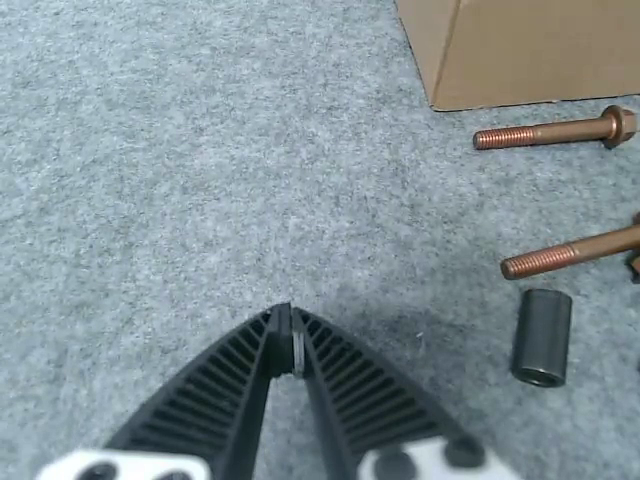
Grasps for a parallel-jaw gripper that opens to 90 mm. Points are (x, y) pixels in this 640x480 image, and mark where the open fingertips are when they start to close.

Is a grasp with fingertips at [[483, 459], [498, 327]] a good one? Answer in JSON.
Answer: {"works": false, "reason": "slips"}

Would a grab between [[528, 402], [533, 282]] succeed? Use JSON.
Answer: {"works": true}

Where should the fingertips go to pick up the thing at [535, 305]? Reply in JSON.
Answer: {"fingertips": [[482, 324], [590, 354]]}

